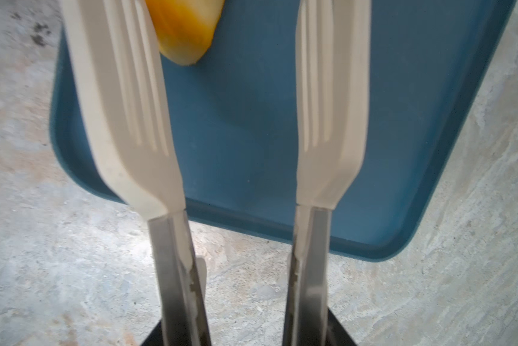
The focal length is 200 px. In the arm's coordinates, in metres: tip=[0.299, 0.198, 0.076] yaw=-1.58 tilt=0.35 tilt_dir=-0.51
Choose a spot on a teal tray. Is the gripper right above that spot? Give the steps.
Teal tray: at (437, 28)
Spot straight below the gripper: (227, 237)
Offset right in the picture ≈ 0.156 m
Offset up in the picture ≈ 0.144 m
Picture right, in the arm's axes = (cos(yaw), sin(yaw)) = (cos(-1.58), sin(-1.58)) = (-0.009, -1.000)
Picture up, in the arm's axes = (-sin(yaw), cos(yaw)) = (1.000, -0.009)
Move = offset right * picture right + offset up * picture up = 0.156 * (-0.009, -1.000) + 0.144 * (1.000, -0.009) = (0.143, -0.157) m
New position = tip + move = (0.299, 0.198) + (0.143, -0.157) = (0.442, 0.041) m
Length of the move = sqrt(0.143^2 + (-0.157)^2) = 0.212 m
Lined up (within 0.02 m)? 0.212 >= 0.02, so no
